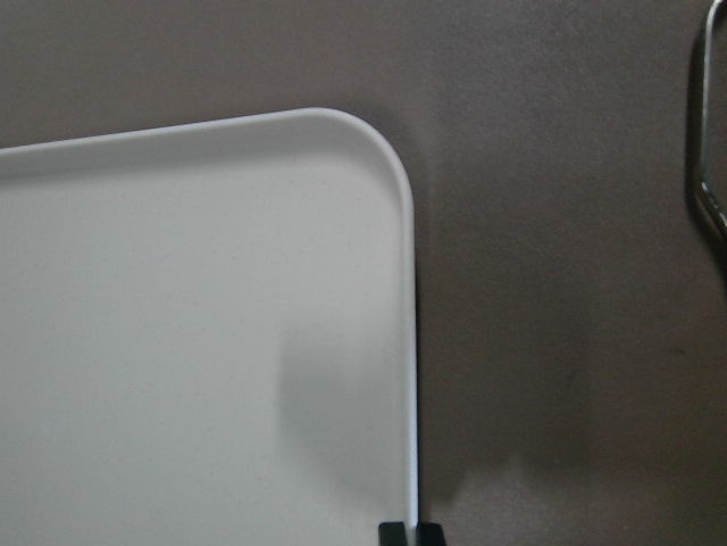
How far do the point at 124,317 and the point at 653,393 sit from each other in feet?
0.633

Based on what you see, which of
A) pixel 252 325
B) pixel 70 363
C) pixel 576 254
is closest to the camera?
pixel 576 254

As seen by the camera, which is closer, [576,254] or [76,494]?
[576,254]

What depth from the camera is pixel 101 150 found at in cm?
21.1

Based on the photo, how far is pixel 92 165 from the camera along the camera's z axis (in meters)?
0.217

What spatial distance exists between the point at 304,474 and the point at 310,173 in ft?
0.357

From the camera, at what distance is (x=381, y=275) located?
0.605 feet

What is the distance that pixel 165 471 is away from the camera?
20.1cm

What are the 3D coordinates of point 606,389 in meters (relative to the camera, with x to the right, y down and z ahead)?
(0.076, 0.037, 0.165)

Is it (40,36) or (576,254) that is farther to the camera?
(40,36)

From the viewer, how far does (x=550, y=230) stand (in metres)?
0.172

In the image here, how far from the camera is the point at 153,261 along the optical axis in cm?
20.9

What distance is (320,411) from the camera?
187 mm

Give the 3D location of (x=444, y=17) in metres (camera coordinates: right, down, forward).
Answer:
(0.028, -0.089, 0.185)

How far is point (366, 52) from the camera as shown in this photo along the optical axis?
0.192 meters

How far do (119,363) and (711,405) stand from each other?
0.686 ft

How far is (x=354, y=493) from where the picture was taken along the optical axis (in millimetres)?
182

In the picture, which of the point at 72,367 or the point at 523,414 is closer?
the point at 523,414

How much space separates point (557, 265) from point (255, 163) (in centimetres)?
11.5

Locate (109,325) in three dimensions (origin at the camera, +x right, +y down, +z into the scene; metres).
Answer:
(-0.103, 0.022, 0.212)

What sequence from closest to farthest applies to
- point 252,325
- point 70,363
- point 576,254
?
point 576,254, point 252,325, point 70,363

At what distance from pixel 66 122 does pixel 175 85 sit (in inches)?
2.15

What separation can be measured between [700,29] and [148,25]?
0.204 metres
